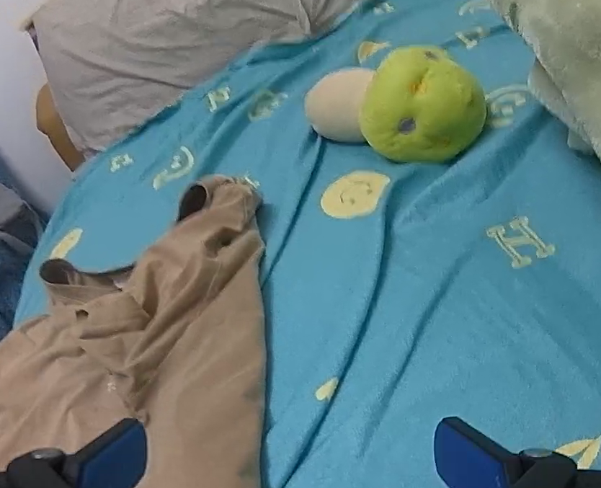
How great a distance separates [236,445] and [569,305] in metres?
0.227

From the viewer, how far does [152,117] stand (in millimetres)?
933

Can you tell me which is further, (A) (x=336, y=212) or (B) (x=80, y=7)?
(B) (x=80, y=7)

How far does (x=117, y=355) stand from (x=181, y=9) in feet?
2.464

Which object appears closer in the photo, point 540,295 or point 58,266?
point 540,295

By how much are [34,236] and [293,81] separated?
2.157 feet

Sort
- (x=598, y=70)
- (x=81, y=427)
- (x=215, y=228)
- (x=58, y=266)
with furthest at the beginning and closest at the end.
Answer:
1. (x=58, y=266)
2. (x=215, y=228)
3. (x=81, y=427)
4. (x=598, y=70)

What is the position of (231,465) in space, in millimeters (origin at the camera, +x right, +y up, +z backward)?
(-40, -127, -291)

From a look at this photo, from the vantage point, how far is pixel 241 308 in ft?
1.309

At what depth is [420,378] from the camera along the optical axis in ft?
0.993

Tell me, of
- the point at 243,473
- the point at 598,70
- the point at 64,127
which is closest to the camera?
the point at 598,70

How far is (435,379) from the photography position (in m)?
0.298

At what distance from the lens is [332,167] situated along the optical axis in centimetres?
54.6

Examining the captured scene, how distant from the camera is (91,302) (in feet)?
1.627

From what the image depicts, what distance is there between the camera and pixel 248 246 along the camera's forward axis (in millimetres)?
456

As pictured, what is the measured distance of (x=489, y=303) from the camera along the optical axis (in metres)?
0.332

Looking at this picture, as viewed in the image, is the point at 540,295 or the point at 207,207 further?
the point at 207,207

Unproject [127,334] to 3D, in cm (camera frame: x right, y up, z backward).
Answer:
(-14.7, -7.5, -43.5)

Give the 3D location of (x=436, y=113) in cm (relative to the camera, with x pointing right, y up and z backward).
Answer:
(12.1, 11.9, -46.4)

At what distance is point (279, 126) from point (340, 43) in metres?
0.280

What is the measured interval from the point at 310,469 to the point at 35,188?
1252 mm

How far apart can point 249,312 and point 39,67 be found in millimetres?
1052

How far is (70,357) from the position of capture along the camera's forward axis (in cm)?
46.4
